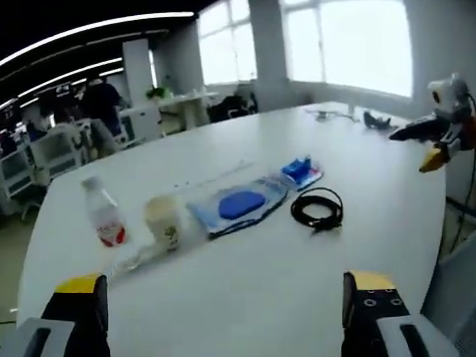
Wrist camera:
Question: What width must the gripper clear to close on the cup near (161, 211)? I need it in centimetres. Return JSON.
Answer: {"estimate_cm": 5.2}

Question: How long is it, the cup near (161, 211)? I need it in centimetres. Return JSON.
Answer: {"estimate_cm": 9.9}

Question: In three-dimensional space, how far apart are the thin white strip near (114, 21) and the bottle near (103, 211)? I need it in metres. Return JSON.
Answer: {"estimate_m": 4.271}

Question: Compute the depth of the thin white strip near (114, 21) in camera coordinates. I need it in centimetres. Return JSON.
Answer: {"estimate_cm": 266.1}

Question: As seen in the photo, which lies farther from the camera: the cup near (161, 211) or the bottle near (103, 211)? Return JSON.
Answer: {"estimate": "cup"}

